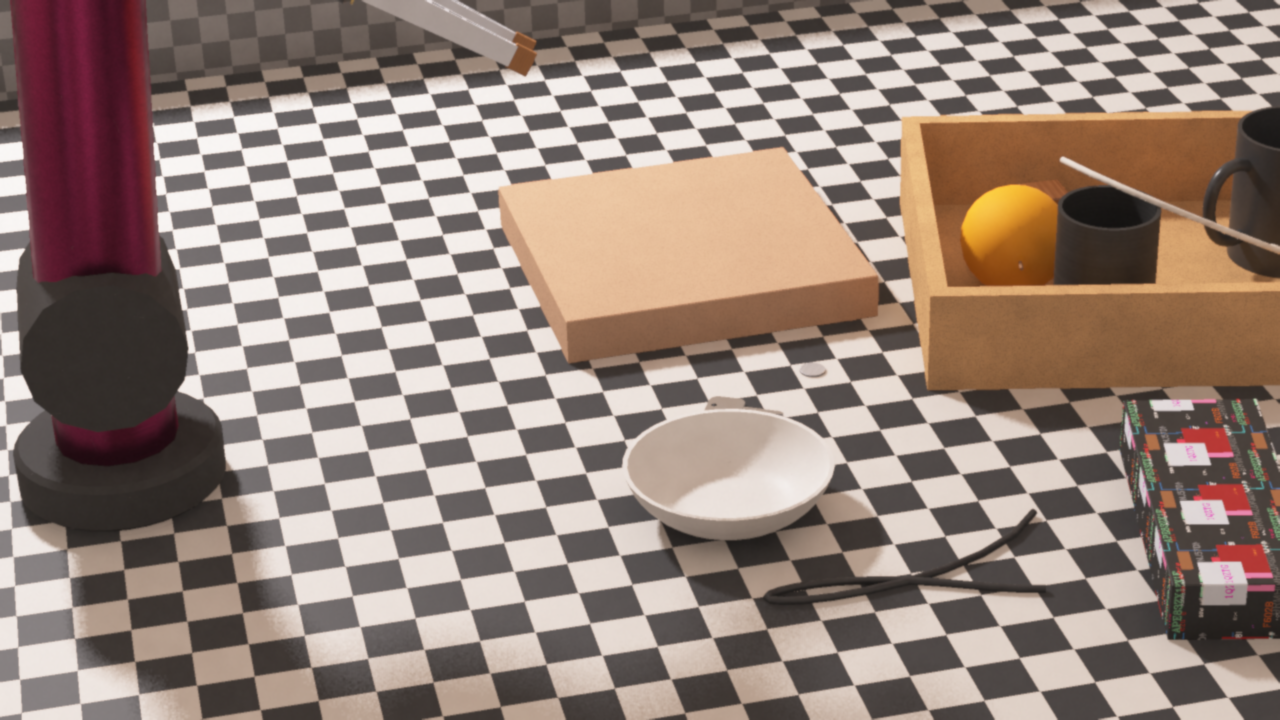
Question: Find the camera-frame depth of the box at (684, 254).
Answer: Roughly 2.01m.

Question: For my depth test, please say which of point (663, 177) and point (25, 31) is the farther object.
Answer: I'd go with point (663, 177).

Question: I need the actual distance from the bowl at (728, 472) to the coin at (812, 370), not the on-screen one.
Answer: Roughly 0.15m in a straight line.

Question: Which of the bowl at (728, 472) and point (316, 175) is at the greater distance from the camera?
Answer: Point (316, 175) sits farther back.

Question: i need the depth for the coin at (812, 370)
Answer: The camera is 1.91m from the coin at (812, 370).

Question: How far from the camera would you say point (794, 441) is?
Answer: 1.78m, roughly.

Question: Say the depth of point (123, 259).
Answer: I'd say 1.70m.

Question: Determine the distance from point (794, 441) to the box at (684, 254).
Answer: Somewhere around 0.27m.

